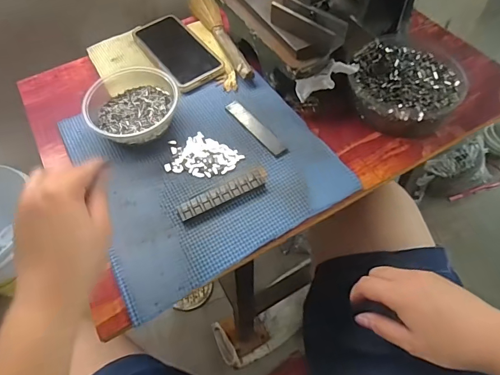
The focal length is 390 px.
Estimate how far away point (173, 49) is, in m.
0.559
